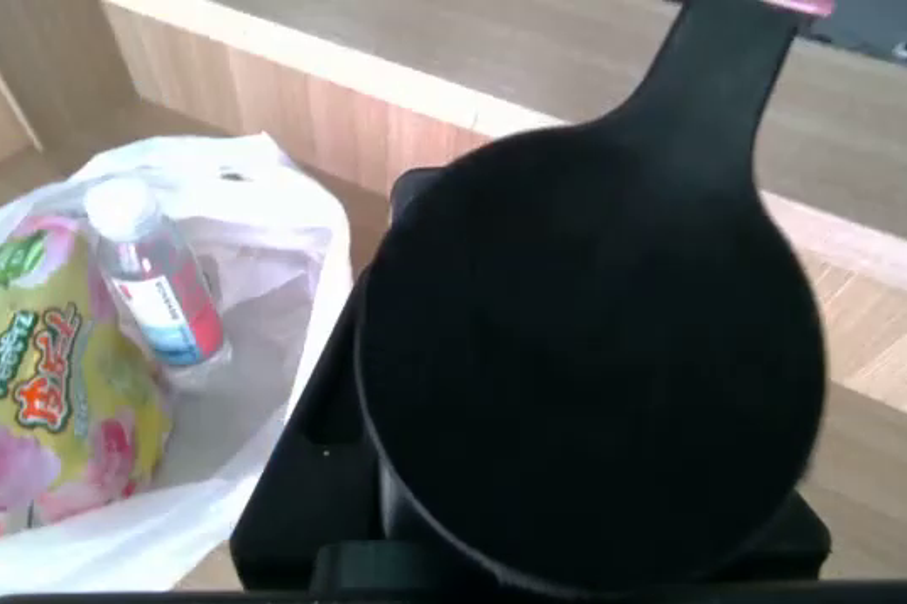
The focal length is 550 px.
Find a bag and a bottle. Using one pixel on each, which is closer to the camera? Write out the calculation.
Bag: at (178, 513), depth ≈ 32.4 cm
Bottle: at (152, 270), depth ≈ 35.9 cm
Depths: 32.4 < 35.9
Closer: bag
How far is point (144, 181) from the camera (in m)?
0.352
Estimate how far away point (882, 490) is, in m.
0.439
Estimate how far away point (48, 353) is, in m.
0.324
